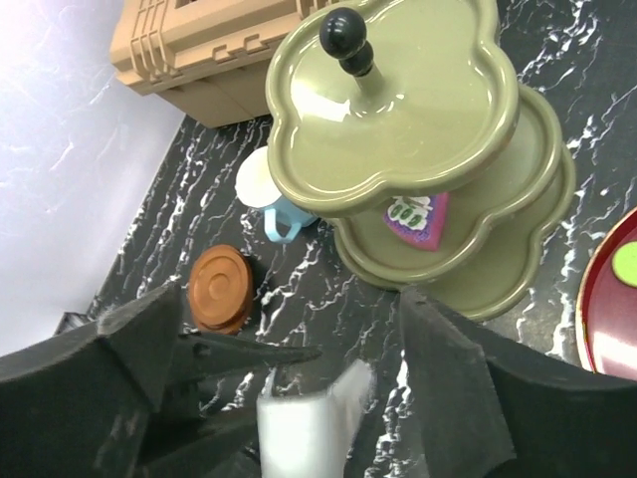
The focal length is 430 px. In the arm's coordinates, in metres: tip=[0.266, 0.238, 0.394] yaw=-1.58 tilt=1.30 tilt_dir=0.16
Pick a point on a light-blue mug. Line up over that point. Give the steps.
Light-blue mug: at (258, 193)
Going straight down, the gripper lands at: (482, 372)
Gap right in the image: about -0.209 m
Gap up in the image: about 0.214 m
Image right, in the arm's axes = (cos(yaw), sin(yaw)) = (cos(-1.58), sin(-1.58)) = (-0.009, -1.000)
Image up, in the arm's axes = (-sin(yaw), cos(yaw)) = (1.000, -0.009)
Move = gap right * image right + gap up * image up = -0.209 * (-0.009, -1.000) + 0.214 * (1.000, -0.009) = (0.216, 0.207) m
New position = tip + move = (0.266, 0.238) + (0.216, 0.207) = (0.482, 0.445) m
Distance to move = sqrt(0.216^2 + 0.207^2) = 0.299 m
Already lined up (within 0.02 m)? 0.299 >= 0.02, so no
